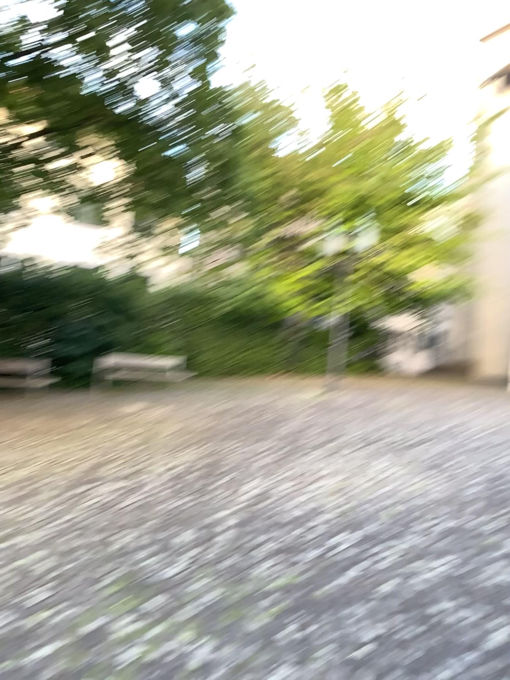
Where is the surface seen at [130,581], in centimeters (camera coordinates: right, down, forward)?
(-65, 131, 297)

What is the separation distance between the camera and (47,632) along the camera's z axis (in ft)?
8.11

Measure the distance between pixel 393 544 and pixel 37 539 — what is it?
2240 millimetres

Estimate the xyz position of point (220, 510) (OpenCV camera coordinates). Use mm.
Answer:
(-248, 1314, 4176)

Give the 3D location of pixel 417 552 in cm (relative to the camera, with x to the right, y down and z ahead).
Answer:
(99, 133, 342)

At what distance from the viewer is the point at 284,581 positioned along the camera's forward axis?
2980 mm

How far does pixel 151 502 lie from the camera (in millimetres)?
4336

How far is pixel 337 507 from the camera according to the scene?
168 inches

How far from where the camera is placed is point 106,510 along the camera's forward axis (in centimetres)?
413

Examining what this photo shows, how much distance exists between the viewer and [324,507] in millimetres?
4266

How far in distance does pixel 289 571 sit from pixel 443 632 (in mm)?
891

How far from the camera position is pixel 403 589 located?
2906 millimetres

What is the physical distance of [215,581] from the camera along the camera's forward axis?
2975 millimetres

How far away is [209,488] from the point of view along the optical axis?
15.5 ft
